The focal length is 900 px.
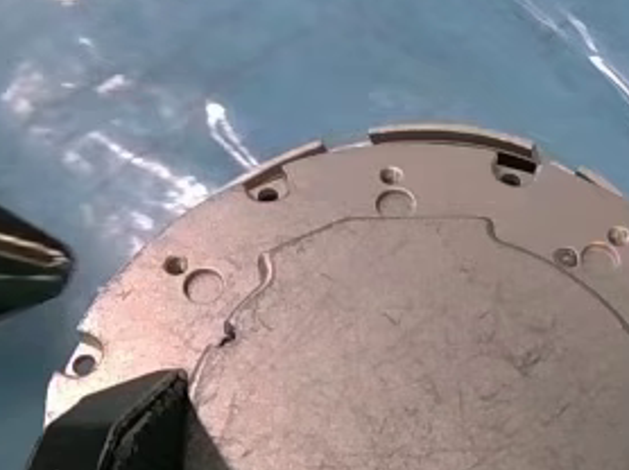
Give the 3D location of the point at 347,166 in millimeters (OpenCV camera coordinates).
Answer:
(4, -9, 119)

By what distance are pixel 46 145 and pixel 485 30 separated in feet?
0.38

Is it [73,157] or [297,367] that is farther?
[73,157]

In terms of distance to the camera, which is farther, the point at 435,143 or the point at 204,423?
the point at 435,143

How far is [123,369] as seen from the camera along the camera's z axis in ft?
0.34

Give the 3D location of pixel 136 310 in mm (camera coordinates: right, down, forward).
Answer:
(-21, 9, 108)

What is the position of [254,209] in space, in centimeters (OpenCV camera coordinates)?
(-0.8, -0.3, 11.6)

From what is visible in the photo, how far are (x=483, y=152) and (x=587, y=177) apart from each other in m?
0.01

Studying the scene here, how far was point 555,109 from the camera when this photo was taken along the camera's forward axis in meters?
0.20

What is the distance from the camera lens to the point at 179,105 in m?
0.23

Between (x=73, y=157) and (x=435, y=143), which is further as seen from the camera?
(x=73, y=157)

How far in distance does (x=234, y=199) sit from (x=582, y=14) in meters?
0.13

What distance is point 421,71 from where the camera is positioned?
218mm

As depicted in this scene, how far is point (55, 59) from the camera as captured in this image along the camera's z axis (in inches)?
10.16

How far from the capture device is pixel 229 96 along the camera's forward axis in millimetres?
232

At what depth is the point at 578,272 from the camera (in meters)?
0.11

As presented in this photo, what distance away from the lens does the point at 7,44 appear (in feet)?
0.88

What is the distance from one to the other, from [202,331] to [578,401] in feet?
0.14

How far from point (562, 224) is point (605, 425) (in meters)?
0.03

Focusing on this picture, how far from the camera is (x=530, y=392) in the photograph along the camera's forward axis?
0.313 ft

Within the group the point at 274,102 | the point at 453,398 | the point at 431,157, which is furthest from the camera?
the point at 274,102

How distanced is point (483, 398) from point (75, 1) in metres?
0.21

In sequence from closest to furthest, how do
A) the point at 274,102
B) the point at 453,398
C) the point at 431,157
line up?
the point at 453,398 → the point at 431,157 → the point at 274,102
